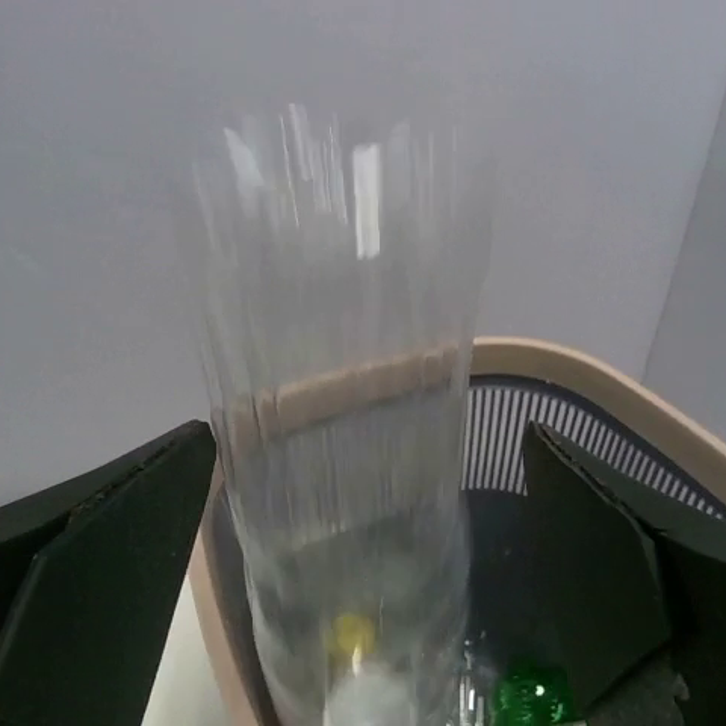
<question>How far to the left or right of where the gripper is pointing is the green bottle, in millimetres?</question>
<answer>right by 100</answer>
